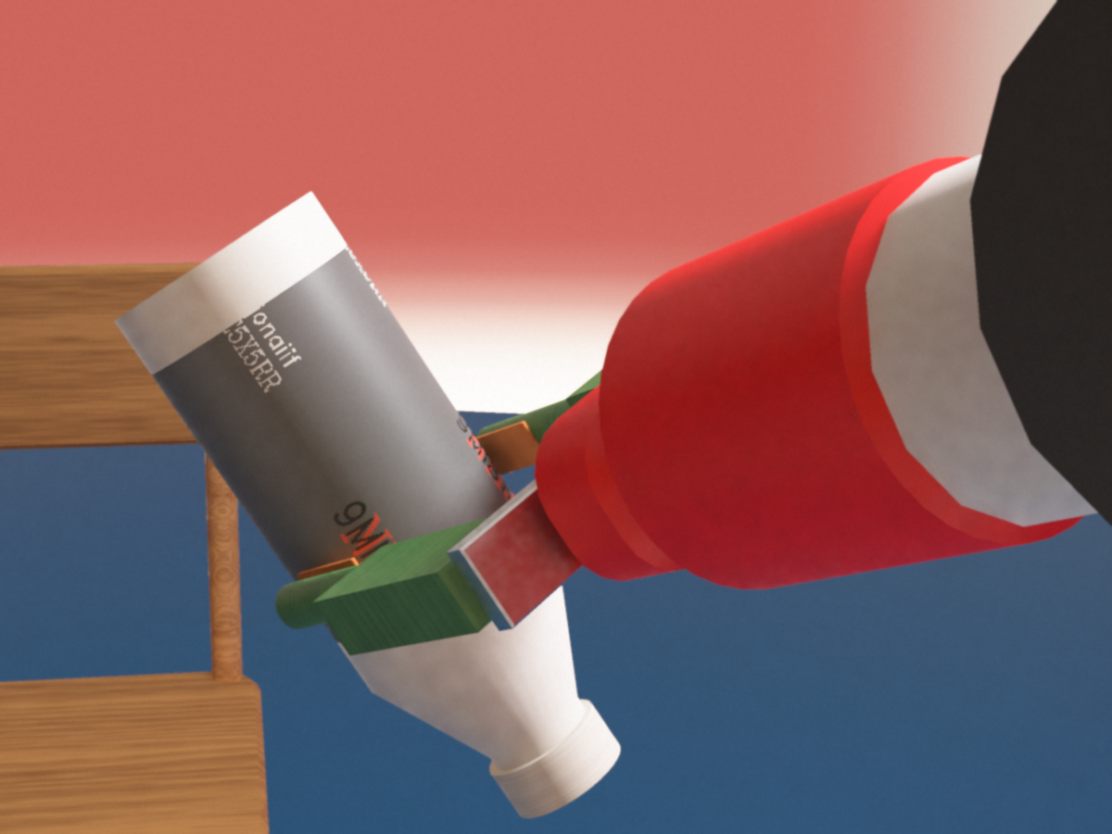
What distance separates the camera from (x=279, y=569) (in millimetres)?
3410

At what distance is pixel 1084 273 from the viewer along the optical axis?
230 millimetres

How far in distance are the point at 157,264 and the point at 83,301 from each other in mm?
72

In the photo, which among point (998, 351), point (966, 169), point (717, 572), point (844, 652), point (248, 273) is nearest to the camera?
point (998, 351)

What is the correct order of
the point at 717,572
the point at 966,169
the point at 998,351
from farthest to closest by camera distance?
the point at 717,572 → the point at 966,169 → the point at 998,351

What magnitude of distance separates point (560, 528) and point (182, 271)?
1393 mm

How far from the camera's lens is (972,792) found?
2622 millimetres

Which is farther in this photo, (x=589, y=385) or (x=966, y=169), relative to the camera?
(x=589, y=385)

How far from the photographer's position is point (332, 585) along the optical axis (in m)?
0.420

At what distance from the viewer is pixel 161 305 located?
43.1 centimetres

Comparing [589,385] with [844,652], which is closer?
[589,385]

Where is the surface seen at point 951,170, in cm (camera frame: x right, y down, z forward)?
(5.9, -3.6, 28.7)

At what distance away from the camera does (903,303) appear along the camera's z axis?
0.275m

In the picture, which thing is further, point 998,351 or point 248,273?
point 248,273

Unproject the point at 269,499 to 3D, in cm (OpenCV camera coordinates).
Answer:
(-6.6, 1.9, 44.3)

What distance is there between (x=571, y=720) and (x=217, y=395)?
11.6cm

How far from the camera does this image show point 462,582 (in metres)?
0.355

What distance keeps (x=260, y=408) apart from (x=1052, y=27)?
244 millimetres

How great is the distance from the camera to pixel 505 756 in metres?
0.467

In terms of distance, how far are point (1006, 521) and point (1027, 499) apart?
1.3 cm

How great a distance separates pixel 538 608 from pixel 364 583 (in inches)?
3.04

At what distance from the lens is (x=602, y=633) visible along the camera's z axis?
10.332 ft

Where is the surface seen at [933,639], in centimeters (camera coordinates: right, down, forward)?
(61.3, 36.2, 314.7)
